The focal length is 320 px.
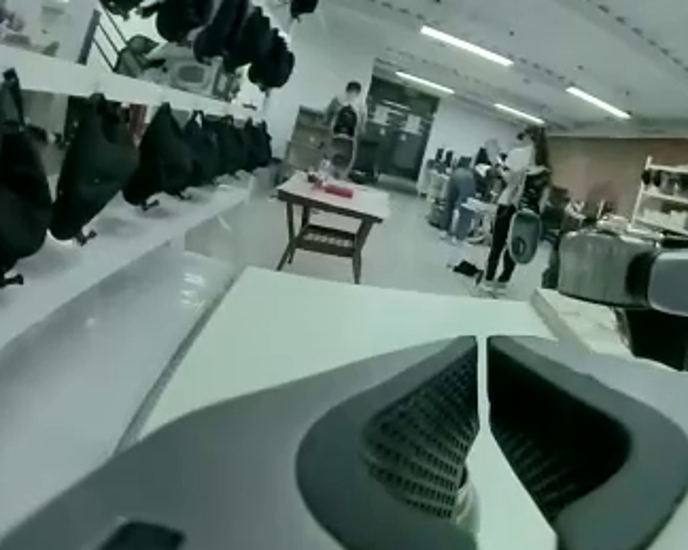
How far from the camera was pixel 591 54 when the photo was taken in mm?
2317

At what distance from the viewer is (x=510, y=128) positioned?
4.113 metres

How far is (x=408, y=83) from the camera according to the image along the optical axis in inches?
169.41

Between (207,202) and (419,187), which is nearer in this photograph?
(207,202)

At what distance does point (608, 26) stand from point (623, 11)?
20.3cm

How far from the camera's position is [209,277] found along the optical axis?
5.747 feet

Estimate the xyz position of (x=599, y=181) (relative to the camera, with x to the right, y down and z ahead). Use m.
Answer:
(3.628, -1.211, 3.491)

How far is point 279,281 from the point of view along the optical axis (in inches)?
23.81

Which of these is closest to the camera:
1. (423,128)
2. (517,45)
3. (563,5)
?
(563,5)

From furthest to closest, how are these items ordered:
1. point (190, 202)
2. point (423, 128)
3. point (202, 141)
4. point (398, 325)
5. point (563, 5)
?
point (423, 128) → point (563, 5) → point (190, 202) → point (202, 141) → point (398, 325)

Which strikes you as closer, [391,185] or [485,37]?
[485,37]

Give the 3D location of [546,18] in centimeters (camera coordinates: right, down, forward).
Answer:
(188.1, -259.5, 209.2)

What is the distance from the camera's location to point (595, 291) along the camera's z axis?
10.8 centimetres

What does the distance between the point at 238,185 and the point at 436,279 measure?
1.839 meters

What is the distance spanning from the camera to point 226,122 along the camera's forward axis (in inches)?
45.79

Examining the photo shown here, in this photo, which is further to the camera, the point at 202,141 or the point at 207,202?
the point at 207,202

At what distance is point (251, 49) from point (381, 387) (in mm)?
1261

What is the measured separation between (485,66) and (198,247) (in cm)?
437.0

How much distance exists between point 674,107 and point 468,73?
3239 millimetres

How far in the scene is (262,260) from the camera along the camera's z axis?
267.9 cm

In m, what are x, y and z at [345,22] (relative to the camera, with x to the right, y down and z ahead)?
(-0.277, -3.654, 3.982)

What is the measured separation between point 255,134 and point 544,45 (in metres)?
3.624

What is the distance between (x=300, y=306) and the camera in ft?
1.791
